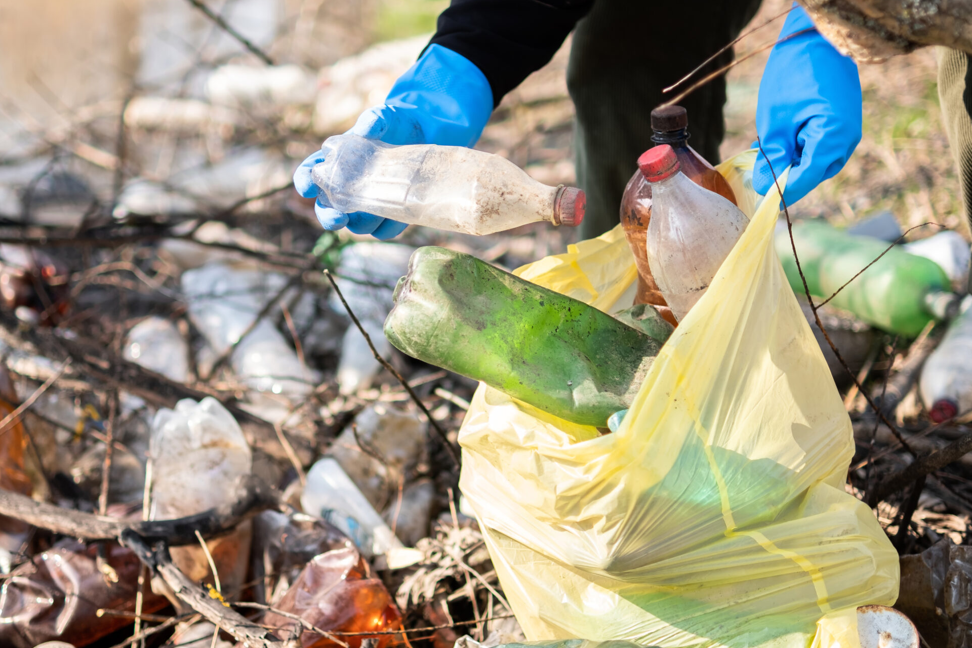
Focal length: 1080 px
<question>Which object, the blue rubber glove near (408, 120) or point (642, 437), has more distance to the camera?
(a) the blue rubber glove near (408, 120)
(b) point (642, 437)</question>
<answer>a</answer>
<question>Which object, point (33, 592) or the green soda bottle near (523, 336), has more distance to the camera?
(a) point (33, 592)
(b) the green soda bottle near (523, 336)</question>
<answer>a</answer>
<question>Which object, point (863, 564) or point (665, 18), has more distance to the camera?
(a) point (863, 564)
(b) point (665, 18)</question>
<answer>b</answer>
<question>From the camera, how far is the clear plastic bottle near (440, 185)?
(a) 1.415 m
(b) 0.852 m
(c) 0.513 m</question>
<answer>b</answer>
